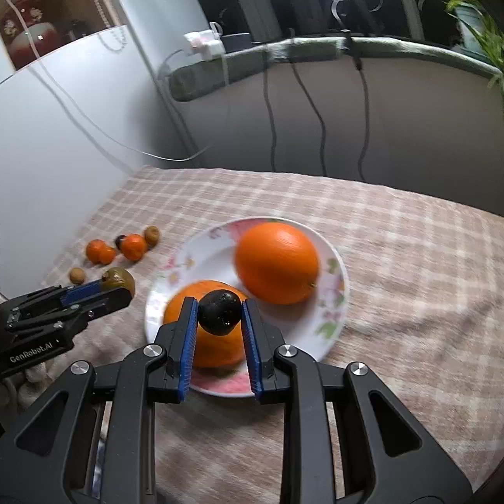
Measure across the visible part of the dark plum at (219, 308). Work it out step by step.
True span ≈ 2.5 cm
Opposite edges: (218, 336), (220, 289)
Apparent span = √((220 − 218)² + (336 − 289)²) = 47 px
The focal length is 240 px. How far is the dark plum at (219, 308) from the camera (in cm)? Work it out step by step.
Depth = focal length × true span / apparent span = 240 × 2.5 / 47 = 12.8 cm
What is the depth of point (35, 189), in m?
0.384
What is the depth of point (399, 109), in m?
0.249
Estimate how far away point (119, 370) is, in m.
0.066
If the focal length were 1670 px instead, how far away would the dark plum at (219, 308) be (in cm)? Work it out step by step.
Depth = focal length × true span / apparent span = 1670 × 2.5 / 47 = 88.8 cm
